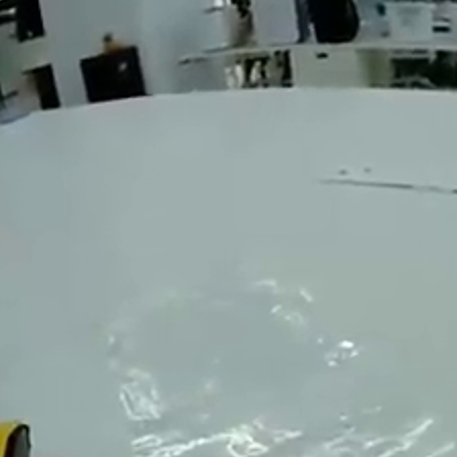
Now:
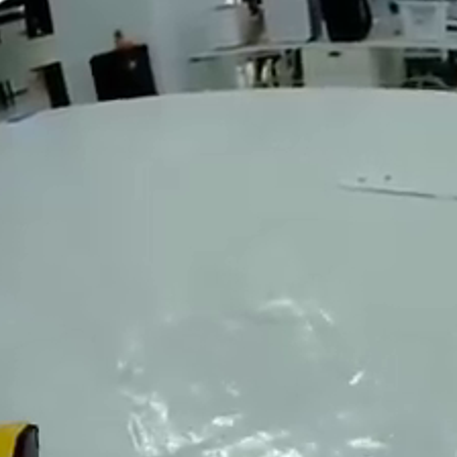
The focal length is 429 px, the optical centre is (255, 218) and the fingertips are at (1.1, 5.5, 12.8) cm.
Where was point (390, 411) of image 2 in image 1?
[372, 386]
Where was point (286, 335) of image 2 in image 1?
[270, 314]
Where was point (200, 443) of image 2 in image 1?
[188, 409]
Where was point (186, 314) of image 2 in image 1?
[174, 295]
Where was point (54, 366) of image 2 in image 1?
[47, 346]
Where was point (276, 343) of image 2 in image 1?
[261, 321]
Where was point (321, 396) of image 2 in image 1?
[303, 370]
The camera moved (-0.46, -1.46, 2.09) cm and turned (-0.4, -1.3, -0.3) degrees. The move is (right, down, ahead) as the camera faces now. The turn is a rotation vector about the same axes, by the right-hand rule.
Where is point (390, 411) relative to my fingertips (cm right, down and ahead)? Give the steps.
Match in image 1: (372, 386)
Lens distortion: too large to triangulate
Depth by eye ≈ 23.8 cm
Right of the camera ≈ 8.4 cm
Down from the camera ≈ 12.0 cm
From the fingertips = (right, down, depth) - fingertips = (8.4, 12.0, 23.8) - (1.1, 5.5, 12.8) = (7.3, 6.5, 11.0) cm
Would the fingertips close on that exact spot? no
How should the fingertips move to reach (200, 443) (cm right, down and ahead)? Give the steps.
Match in image 1: (188, 409)
Lens distortion: too large to triangulate
Depth by eye ≈ 23.6 cm
Right of the camera ≈ -3.3 cm
Down from the camera ≈ 13.8 cm
From the fingertips = (right, down, depth) - fingertips = (-3.3, 13.8, 23.6) - (1.1, 5.5, 12.8) = (-4.4, 8.3, 10.8) cm
Would the fingertips close on that exact spot? no
